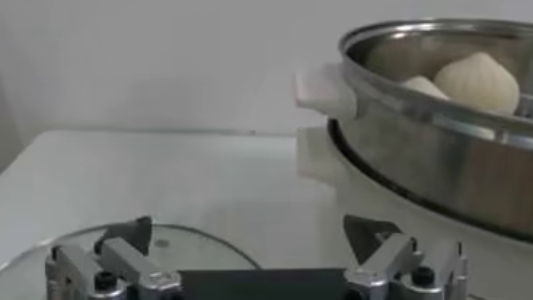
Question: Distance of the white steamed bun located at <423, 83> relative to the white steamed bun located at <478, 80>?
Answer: 8.9 cm

